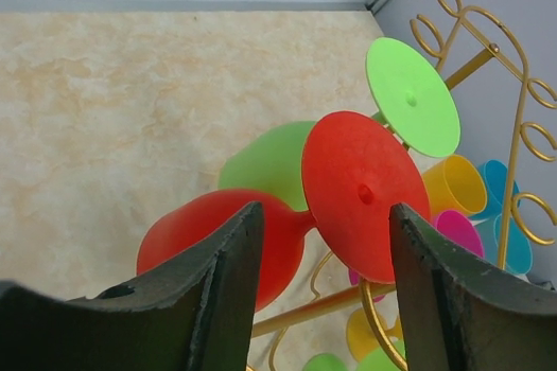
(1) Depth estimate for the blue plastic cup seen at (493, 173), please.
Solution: Looks like 62.0 centimeters.
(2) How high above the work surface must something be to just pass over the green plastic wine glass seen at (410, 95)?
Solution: It reaches 33.7 centimeters.
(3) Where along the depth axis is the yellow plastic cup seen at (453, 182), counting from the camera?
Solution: 57.7 centimeters, roughly.
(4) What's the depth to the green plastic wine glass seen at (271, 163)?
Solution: The depth is 27.7 centimeters.
